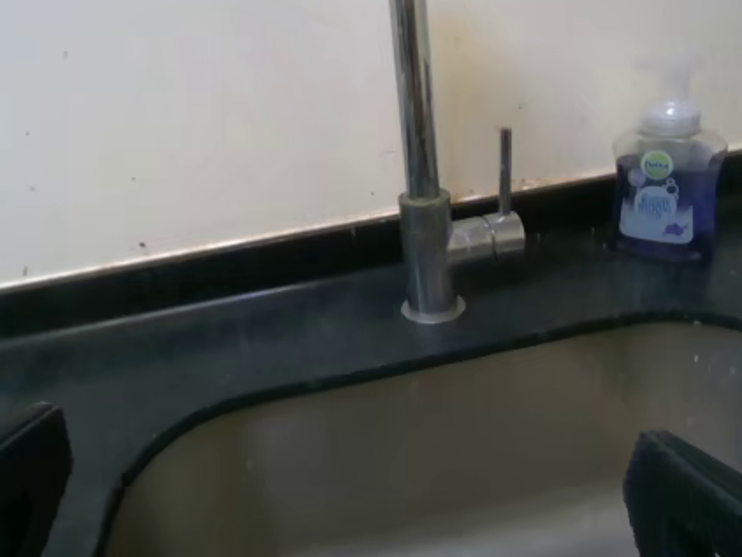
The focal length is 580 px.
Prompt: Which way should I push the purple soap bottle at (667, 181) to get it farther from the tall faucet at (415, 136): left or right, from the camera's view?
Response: right

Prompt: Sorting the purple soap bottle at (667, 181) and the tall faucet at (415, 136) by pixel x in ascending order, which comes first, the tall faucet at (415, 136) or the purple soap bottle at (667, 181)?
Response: the tall faucet

